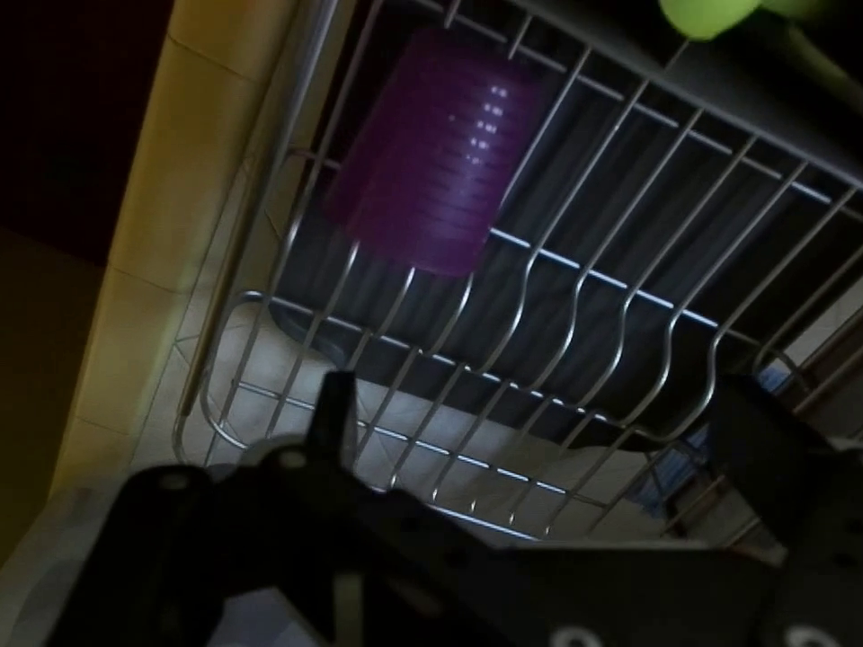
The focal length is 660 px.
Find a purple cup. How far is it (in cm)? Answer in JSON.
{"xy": [436, 158], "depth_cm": 29.3}
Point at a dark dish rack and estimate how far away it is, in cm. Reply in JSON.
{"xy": [625, 288], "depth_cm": 36.7}
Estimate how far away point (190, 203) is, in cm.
39.4
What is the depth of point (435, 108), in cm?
28.5
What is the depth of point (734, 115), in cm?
20.0
